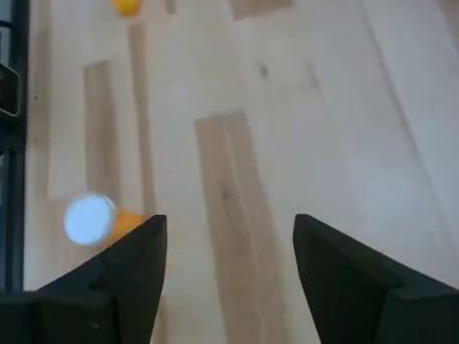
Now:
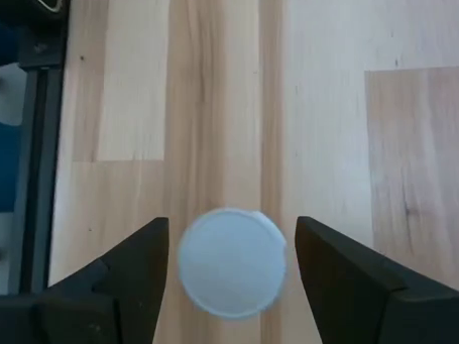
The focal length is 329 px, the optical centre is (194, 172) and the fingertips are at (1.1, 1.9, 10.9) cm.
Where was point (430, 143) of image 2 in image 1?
[231, 155]
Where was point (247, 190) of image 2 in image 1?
[135, 200]
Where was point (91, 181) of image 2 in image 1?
[45, 212]
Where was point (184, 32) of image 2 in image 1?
[93, 114]
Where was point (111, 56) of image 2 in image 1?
[52, 136]
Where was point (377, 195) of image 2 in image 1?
[206, 190]
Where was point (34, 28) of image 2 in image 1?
[5, 128]
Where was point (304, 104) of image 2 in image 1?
[162, 144]
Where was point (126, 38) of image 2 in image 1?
[60, 123]
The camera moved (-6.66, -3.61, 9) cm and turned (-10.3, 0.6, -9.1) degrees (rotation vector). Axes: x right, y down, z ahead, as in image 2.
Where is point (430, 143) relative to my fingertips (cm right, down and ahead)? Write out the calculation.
Same point in image 1: (231, 155)
Lens distortion: small
Corrected for the turn = (231, 155) rotated by (10.3, -0.6, 9.1) degrees = (235, 101)
Shift in x = 235 - 430 = -195 px
Pixels from centre = 235 - 194 = 41 px
Depth = (focal length × move right - pixels from centre × move ahead) / shift = (329 × (-6.66) - 41 × 9) / (-195) = (-2191.14 - 369) / (-195) = -2560.14 / (-195) = 13.1 cm
Right of the camera = (x - centre x) × depth / focal length = (430 - 194) × 13.1 / 329 = 9.4 cm
Down from the camera = (y - centre y) × depth / focal length = (143 - 172) × 13.1 / 329 = -1.2 cm
Offset = (right, down, depth) - fingertips = (9.4, -1.2, 13.1) - (1.1, 1.9, 10.9) = (8.3, -3.1, 2.2) cm
Between the fingers? no
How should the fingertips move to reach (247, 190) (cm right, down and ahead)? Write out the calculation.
Same point in image 1: (135, 200)
Lens distortion: small
Corrected for the turn = (135, 200) rotated by (10.3, -0.6, 9.1) degrees = (132, 131)
Shift in x = 132 - 247 = -115 px
Pixels from centre = 132 - 194 = -62 px
Depth = (focal length × move right - pixels from centre × move ahead) / shift = (329 × (-6.66) - (-62) × 9) / (-115) = (-2191.14 - (-558)) / (-115) = -1633.14 / (-115) = 14.2 cm
Right of the camera = (x - centre x) × depth / focal length = (247 - 194) × 14.2 / 329 = 2.3 cm
Down from the camera = (y - centre y) × depth / focal length = (190 - 172) × 14.2 / 329 = 0.8 cm
Offset = (right, down, depth) - fingertips = (2.3, 0.8, 14.2) - (1.1, 1.9, 10.9) = (1.2, -1.1, 3.3) cm
Between the fingers? no
